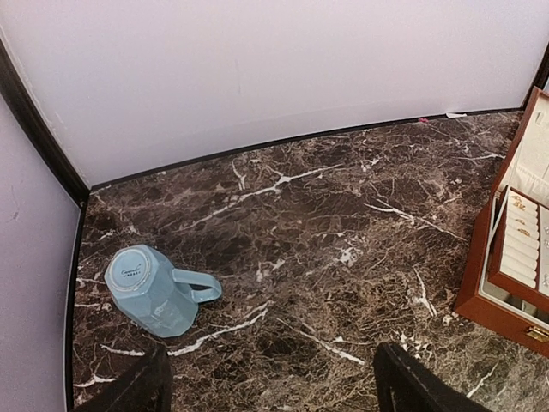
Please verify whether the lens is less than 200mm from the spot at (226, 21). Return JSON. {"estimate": false}
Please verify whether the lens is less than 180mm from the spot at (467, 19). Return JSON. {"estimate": false}
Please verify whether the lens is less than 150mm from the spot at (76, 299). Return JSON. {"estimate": false}
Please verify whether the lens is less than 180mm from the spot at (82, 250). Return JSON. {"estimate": false}
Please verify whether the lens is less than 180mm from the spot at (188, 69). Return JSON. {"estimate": false}
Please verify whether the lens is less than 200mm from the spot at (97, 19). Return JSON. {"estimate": false}
